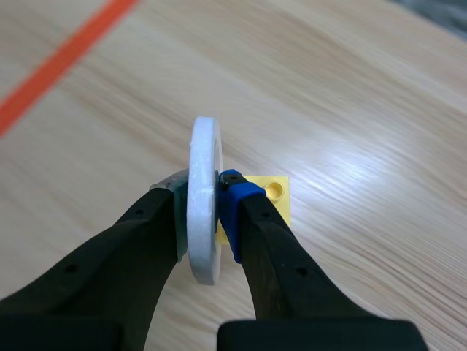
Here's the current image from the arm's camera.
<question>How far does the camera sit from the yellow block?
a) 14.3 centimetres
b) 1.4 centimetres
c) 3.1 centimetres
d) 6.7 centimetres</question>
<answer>a</answer>
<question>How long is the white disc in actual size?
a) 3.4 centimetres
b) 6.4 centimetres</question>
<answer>b</answer>
